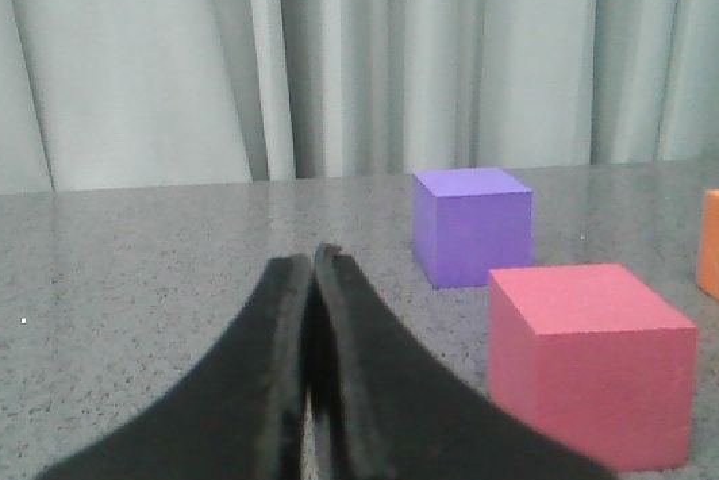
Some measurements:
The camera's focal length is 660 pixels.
Q1. Measure the width of the purple cube from the image. I need it in centimetres. Answer in JSON.
A1. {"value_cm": 7.8}

Q2. Tell me how far into the scene the purple cube sits, measured from the camera. I need it in centimetres. Answer in JSON.
A2. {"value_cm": 40.4}

Q3. What's the length of the vector from the red block located at (592, 354) to the purple cube located at (472, 212), in centimetres? Answer in JSON.
A3. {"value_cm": 16.6}

